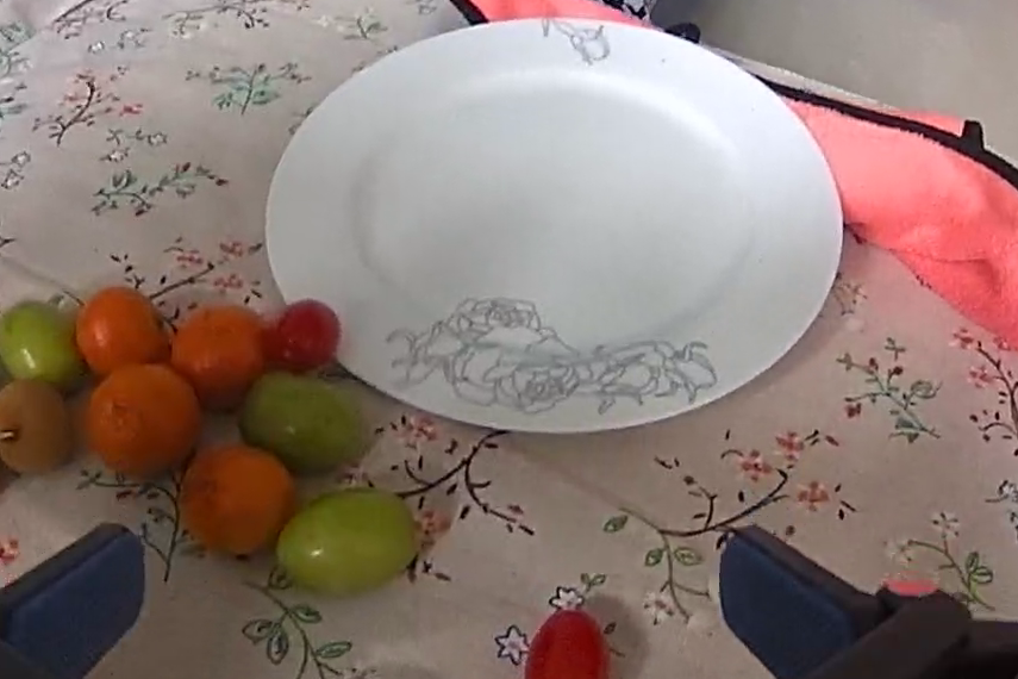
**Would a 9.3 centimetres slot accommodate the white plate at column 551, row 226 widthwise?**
No.

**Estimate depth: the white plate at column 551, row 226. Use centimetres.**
Roughly 31.8 centimetres.

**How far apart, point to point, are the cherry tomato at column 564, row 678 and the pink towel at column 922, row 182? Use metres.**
Roughly 0.225 metres.

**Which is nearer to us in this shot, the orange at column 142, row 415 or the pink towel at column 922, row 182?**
The orange.

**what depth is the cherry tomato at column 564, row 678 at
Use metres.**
Roughly 0.205 metres.

